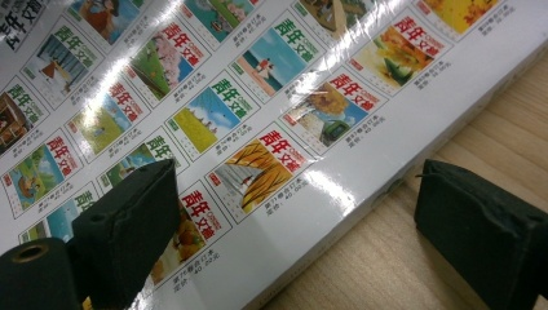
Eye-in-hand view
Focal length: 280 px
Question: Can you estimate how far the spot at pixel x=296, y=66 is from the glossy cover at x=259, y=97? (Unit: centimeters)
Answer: 2.2 cm.

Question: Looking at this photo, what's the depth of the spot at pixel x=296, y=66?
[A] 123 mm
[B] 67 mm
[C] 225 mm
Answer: A

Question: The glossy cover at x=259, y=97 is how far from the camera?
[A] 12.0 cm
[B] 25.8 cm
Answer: A

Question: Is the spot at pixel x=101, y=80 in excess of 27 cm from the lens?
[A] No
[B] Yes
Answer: A

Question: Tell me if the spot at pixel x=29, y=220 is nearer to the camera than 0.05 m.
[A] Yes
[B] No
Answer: B

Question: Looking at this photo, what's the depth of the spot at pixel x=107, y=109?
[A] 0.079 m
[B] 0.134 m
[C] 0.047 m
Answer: B

